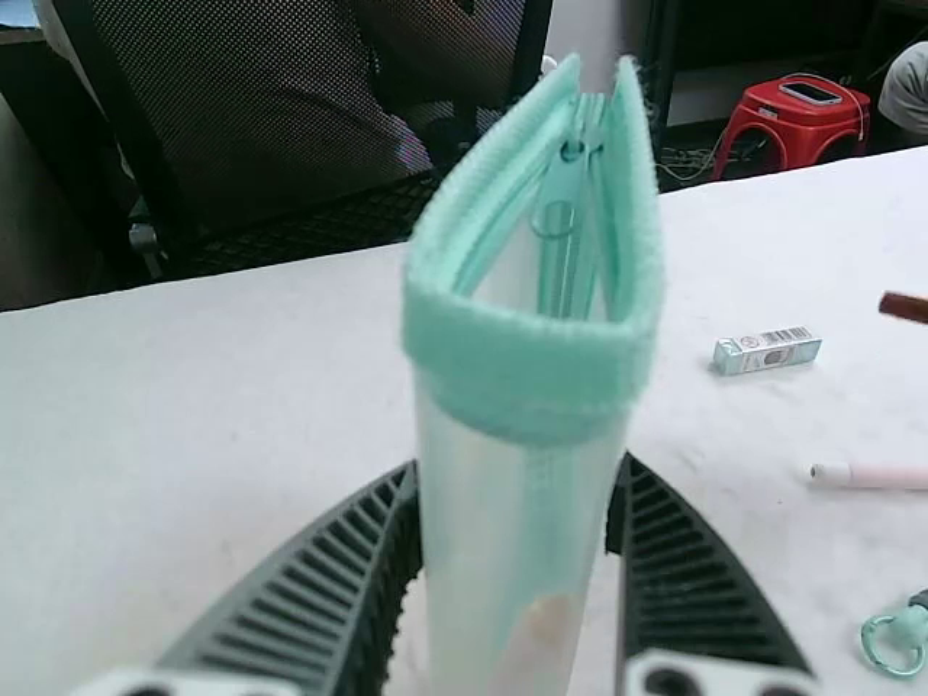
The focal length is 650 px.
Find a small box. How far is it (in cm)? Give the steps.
Position in the image: (767, 350)
Edge pixels: (763, 333), (769, 369)
Size in the image = √((769 − 763)² + (369 − 333)²) = 36 px
Physical size ≈ 2.1 cm
Depth = focal length × physical size ÷ size in the image = 650 × 2.1 ÷ 36 = 37.9 cm
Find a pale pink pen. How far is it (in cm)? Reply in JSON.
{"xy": [870, 473], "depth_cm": 30.7}
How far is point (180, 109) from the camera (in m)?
0.56
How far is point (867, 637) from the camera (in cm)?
25.0
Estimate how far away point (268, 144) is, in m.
0.59
